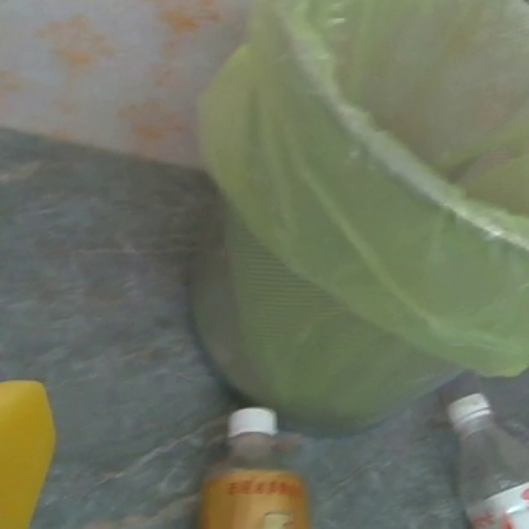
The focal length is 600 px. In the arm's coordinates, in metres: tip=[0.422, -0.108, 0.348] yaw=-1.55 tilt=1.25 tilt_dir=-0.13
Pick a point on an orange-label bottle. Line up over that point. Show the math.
Orange-label bottle: at (256, 513)
Going straight down, the gripper lands: below the image
Offset right in the image ≈ 0.084 m
Offset up in the image ≈ 0.063 m
Image right, in the arm's axes = (cos(yaw), sin(yaw)) = (cos(-1.55), sin(-1.55)) = (0.021, -1.000)
Image up, in the arm's axes = (-sin(yaw), cos(yaw)) = (1.000, 0.021)
Move = offset right × image right + offset up × image up = 0.084 × (0.021, -1.000) + 0.063 × (1.000, 0.021) = (0.065, -0.083) m
Goal = tip + move = (0.422, -0.108) + (0.065, -0.083) = (0.487, -0.191) m
Distance to move = √(0.065² + (-0.083)²) = 0.105 m
Lined up before moving (within 0.02 m)? 0.105 ≥ 0.02, so no
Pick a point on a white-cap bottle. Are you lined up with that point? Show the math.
White-cap bottle: at (514, 506)
Going straight down, the gripper lands: below the image
Offset right in the image ≈ 0.271 m
Offset up in the image ≈ 0.088 m
Image right, in the arm's axes = (cos(yaw), sin(yaw)) = (cos(-1.55), sin(-1.55)) = (0.021, -1.000)
Image up, in the arm's axes = (-sin(yaw), cos(yaw)) = (1.000, 0.021)
Move = offset right × image right + offset up × image up = 0.271 × (0.021, -1.000) + 0.088 × (1.000, 0.021) = (0.094, -0.269) m
Goal = tip + move = (0.422, -0.108) + (0.094, -0.269) = (0.516, -0.377) m
Distance to move = √(0.094² + (-0.269)²) = 0.285 m
Lined up (within 0.02 m)? 0.285 ≥ 0.02, so no
